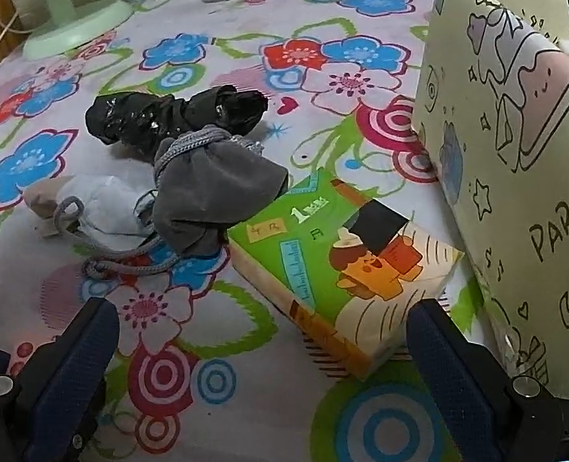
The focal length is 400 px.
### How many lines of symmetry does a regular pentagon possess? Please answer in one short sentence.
A regular pentagon possesses five lines of symmetry.

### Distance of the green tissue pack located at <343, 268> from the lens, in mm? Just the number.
131

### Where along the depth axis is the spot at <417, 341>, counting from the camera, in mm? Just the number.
107

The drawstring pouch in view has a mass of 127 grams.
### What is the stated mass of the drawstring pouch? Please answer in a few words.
127 grams

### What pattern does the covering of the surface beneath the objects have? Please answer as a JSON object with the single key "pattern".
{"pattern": "floral"}

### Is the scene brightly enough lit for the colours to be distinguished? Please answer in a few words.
Yes, it is adequately lit.

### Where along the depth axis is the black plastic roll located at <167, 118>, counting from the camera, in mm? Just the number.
205

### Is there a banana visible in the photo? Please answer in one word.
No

